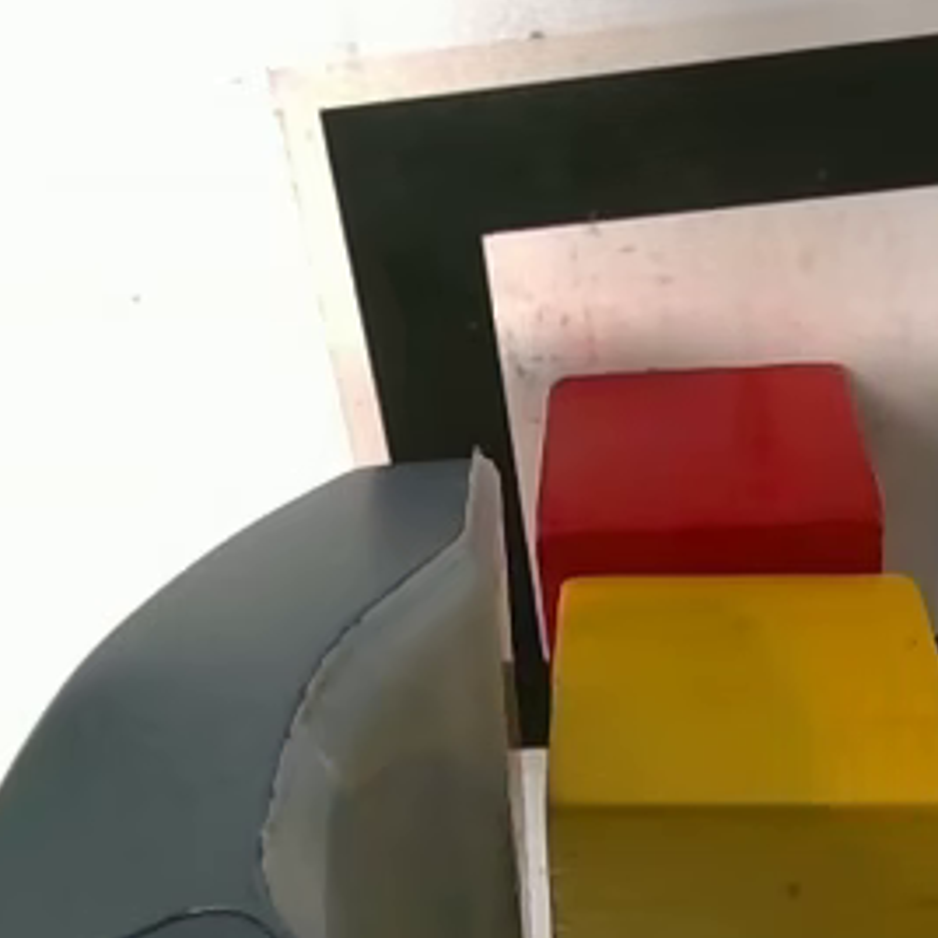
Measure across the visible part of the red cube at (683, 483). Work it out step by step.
Real size: about 4.2 cm
Endpoints: (535, 520), (861, 439)
Apparent size = sqrt((861 - 535)^2 + (520 - 439)^2) = 336 px
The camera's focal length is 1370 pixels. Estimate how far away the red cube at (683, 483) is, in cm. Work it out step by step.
Distance from the camera = focal length * real size / apparent size = 1370 * 4.2 / 336 = 17.1 cm
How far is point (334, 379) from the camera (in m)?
0.19
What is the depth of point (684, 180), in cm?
17.2
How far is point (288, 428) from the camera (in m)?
0.20
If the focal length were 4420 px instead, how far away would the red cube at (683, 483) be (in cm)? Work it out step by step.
Distance from the camera = focal length * real size / apparent size = 4420 * 4.2 / 336 = 55.2 cm
